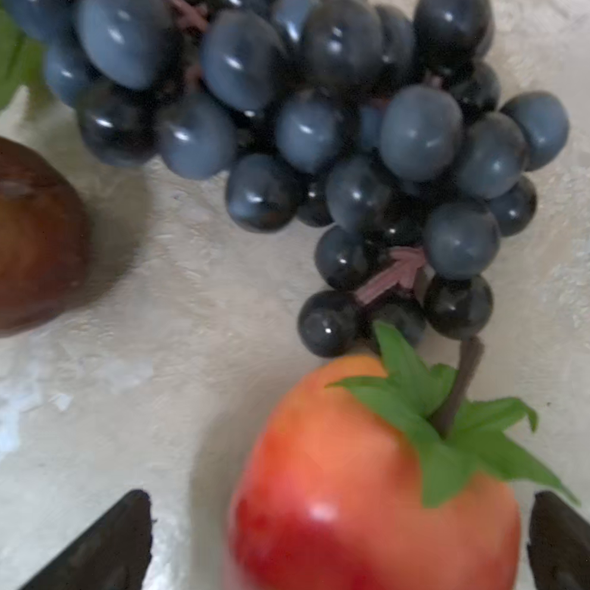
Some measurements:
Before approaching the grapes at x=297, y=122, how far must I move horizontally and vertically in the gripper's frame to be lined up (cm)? Left 0.8 centimetres, up 7.9 centimetres.
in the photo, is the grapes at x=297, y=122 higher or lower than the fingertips Higher.
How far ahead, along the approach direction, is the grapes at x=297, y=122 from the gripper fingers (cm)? 3.4 centimetres.
